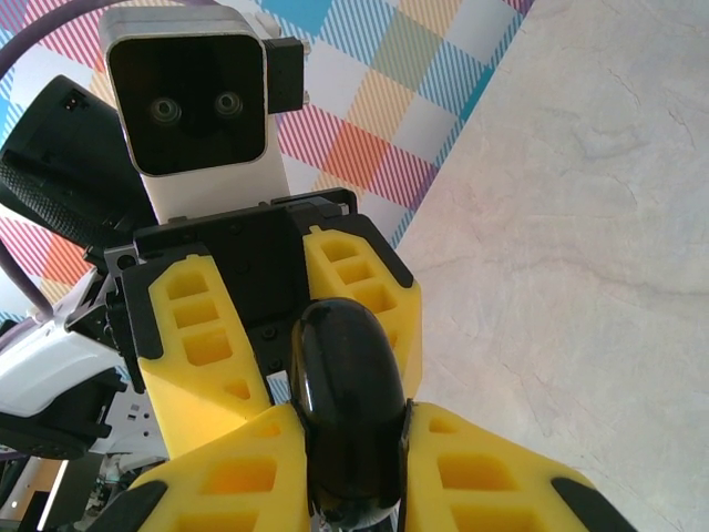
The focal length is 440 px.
What's the as-the-crow-flies distance from the spot at pixel 320,439 to the spot at pixel 484,477? (Unit: metres) Roughly is fine. Digits only.
0.03
How far from the spot at pixel 310,482 is the spot at pixel 160,470? (Unit: metres) Roughly is fine. Digits only.
0.03
The spot at pixel 320,439 — depth? (Unit: metres) Roughly is fine. Digits only.
0.08
What's the 3D distance the spot at pixel 658,449 to the spot at pixel 111,116? (Unit: metres) Roughly is fine. Digits only.
0.39
What's the camera depth reading for the spot at pixel 111,116? (Unit: metres) Roughly is fine. Digits only.
0.21
What's the depth of the spot at pixel 310,482 in this frame? (Unit: metres) Roughly is fine. Digits only.
0.08
